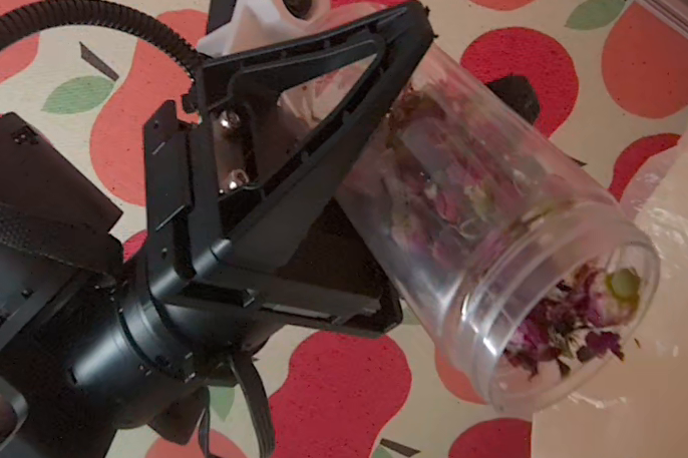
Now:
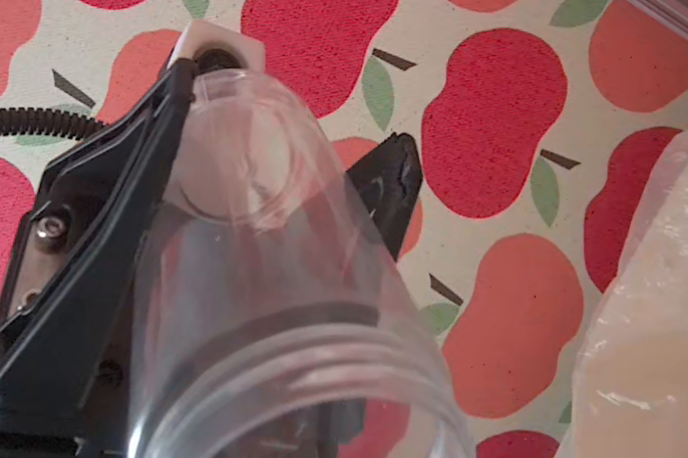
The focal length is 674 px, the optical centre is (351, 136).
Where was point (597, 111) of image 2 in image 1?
[607, 115]
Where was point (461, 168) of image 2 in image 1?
hidden
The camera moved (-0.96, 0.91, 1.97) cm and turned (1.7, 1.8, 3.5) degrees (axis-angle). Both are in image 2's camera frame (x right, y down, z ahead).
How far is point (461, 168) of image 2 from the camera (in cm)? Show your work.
Match in image 1: hidden, so can't triangulate
Depth ≈ 68.8 cm
